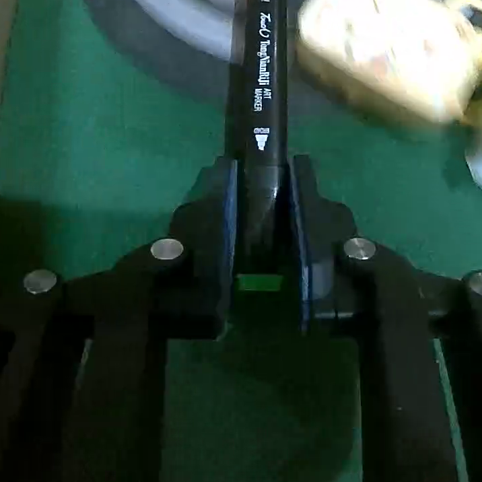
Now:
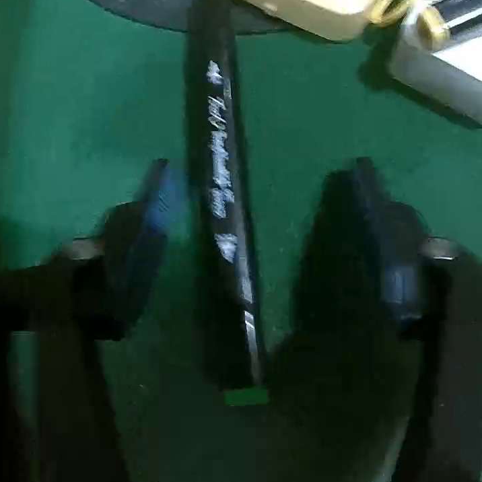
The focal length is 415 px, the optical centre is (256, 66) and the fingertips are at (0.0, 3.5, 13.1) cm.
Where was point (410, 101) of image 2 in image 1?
out of view
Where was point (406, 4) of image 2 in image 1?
out of view
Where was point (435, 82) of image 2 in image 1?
out of view
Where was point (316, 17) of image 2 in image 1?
[402, 115]
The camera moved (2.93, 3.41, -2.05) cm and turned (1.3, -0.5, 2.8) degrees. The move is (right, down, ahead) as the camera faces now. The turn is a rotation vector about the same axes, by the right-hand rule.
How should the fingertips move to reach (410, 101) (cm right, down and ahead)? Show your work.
Same point in image 1: out of view, so can't triangulate
Depth by eye ≈ 14.5 cm
Right of the camera ≈ 5.7 cm
Down from the camera ≈ 1.3 cm
From the fingertips = (right, down, depth) - fingertips = (5.7, 1.3, 14.5) - (0.0, 3.5, 13.1) = (5.7, -2.2, 1.4) cm
Is that point where the fingertips would close? no
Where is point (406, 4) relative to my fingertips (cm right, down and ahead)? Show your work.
Same point in image 1: out of view, so can't triangulate
Depth by eye ≈ 15.8 cm
Right of the camera ≈ 6.0 cm
Down from the camera ≈ -2.5 cm
From the fingertips = (right, down, depth) - fingertips = (6.0, -2.5, 15.8) - (0.0, 3.5, 13.1) = (6.0, -6.0, 2.7) cm
Is that point where the fingertips would close? no
